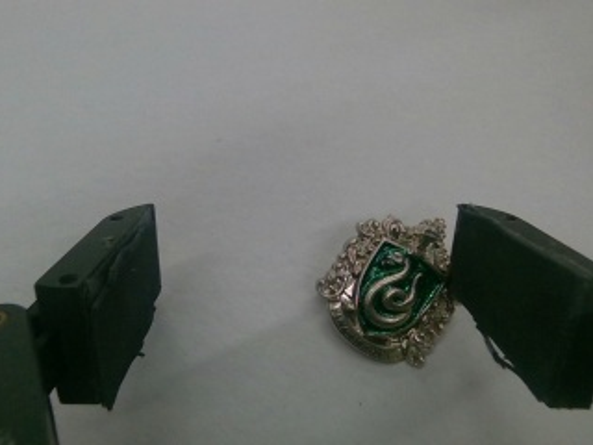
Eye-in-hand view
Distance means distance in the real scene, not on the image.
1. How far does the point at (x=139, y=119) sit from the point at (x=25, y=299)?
Around 2.7 inches, point to point.
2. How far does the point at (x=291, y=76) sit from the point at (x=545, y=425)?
Around 5.3 inches, point to point.
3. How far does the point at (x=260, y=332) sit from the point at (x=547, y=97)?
Around 5.7 inches, point to point.
